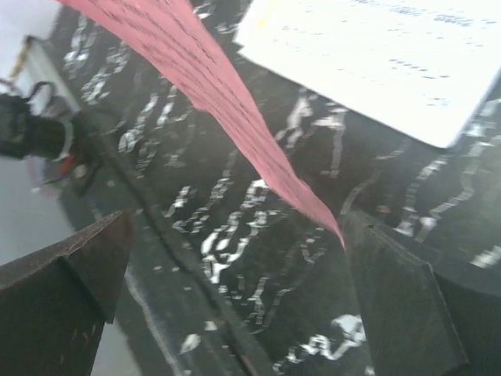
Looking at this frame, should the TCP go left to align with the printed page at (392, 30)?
no

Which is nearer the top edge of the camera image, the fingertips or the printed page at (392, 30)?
the printed page at (392, 30)

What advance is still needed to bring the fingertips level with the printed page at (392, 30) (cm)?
19.0 cm

